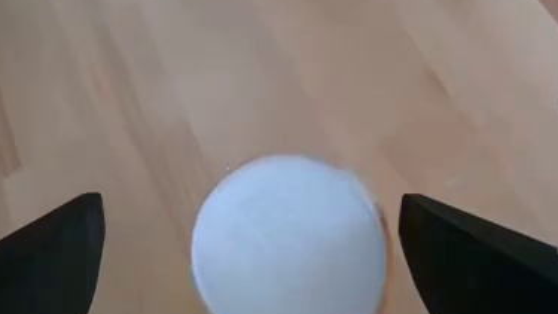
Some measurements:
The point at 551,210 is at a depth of 17 cm.
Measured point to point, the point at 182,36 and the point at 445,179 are 12 cm apart.
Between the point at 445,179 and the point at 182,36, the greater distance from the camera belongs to the point at 182,36.
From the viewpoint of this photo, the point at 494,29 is 18 cm away.
